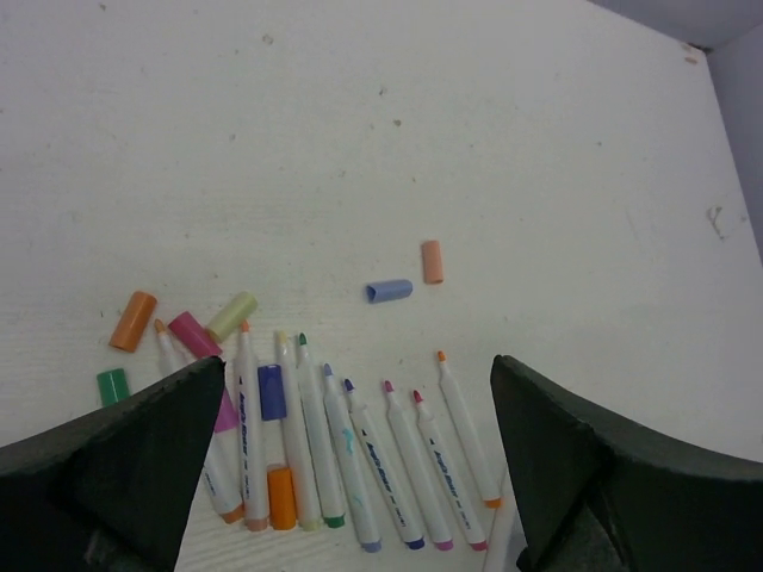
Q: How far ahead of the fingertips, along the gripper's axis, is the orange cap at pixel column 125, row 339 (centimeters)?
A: The gripper's remaining advance to be level with the orange cap at pixel column 125, row 339 is 5.6 cm.
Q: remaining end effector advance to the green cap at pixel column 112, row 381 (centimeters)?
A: Measured along the approach axis, the fingertips are short of the green cap at pixel column 112, row 381 by 3.7 cm.
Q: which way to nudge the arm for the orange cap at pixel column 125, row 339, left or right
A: To bring the tool in line with the orange cap at pixel column 125, row 339, nudge it left.
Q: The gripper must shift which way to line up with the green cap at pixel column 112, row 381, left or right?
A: The side of the gripper that the green cap at pixel column 112, row 381 is on is the left.
